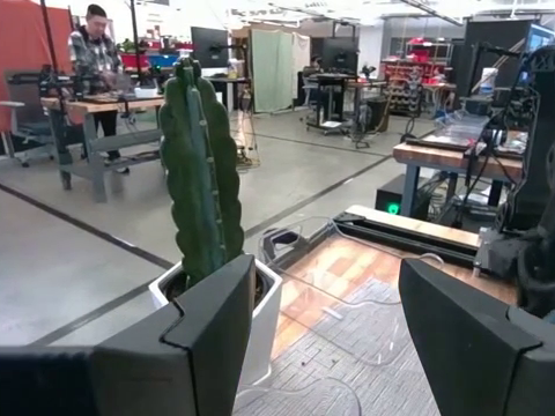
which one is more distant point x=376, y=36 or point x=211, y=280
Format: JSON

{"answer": "point x=376, y=36"}

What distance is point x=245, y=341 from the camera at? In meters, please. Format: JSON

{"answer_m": 0.09}

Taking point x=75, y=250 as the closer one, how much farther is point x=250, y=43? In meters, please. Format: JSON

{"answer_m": 2.86}

